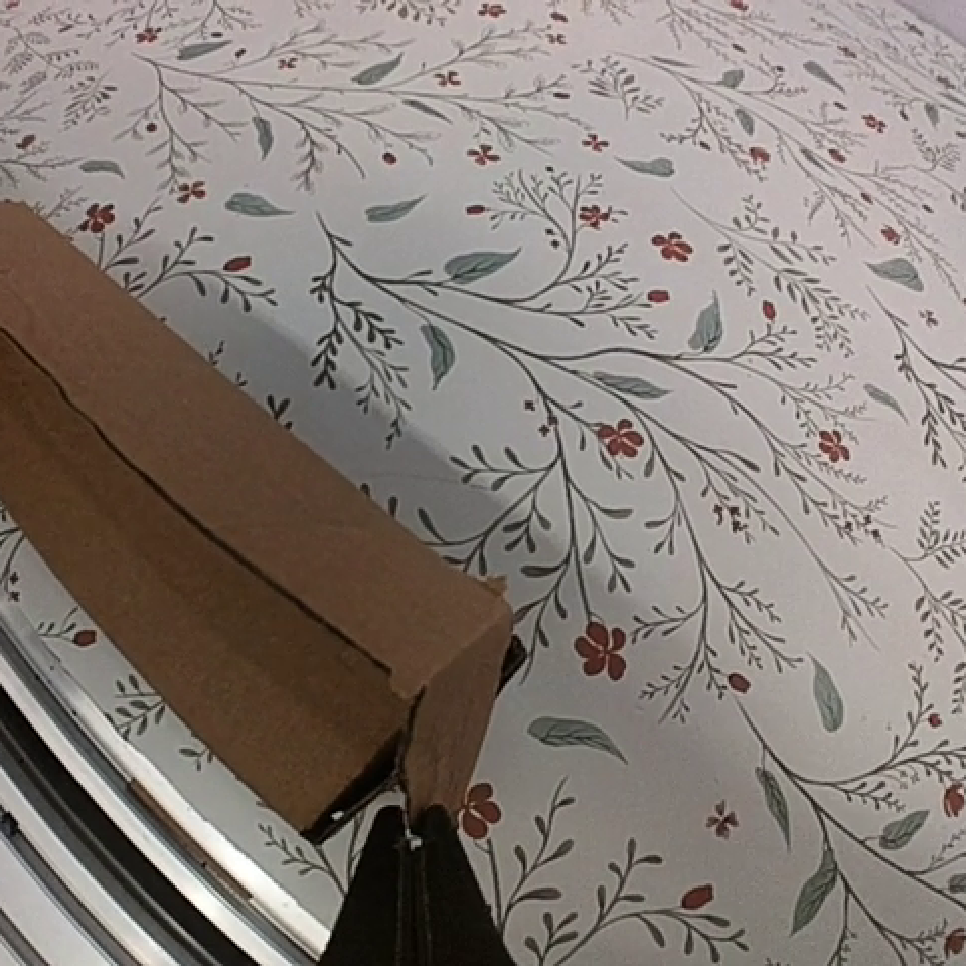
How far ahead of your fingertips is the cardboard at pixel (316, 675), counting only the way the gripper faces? approximately 3 centimetres
